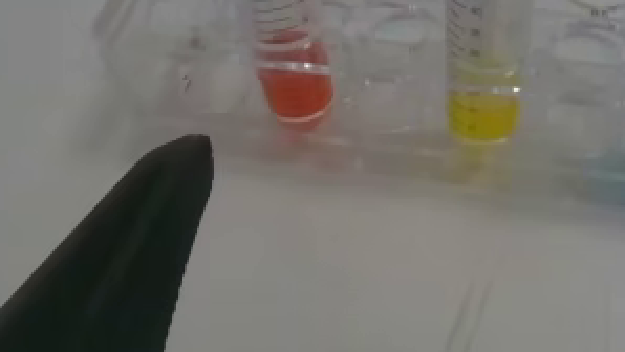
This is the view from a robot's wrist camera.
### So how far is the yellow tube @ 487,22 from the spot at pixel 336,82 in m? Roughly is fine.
0.07

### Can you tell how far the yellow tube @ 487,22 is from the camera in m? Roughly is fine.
0.22

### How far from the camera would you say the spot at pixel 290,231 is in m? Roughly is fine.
0.28

